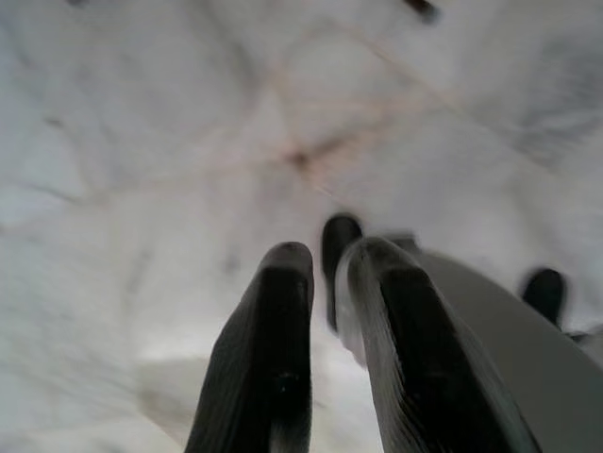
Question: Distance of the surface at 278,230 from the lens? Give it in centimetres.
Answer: Approx. 65.3 cm

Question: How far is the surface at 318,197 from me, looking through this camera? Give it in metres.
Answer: Approx. 0.652 m

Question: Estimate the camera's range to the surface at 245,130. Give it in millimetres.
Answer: Approx. 655 mm

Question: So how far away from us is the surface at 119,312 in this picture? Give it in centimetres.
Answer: Approx. 67.3 cm

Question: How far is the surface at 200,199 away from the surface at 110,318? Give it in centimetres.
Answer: Approx. 26.4 cm

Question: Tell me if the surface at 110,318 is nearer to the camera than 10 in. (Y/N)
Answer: N

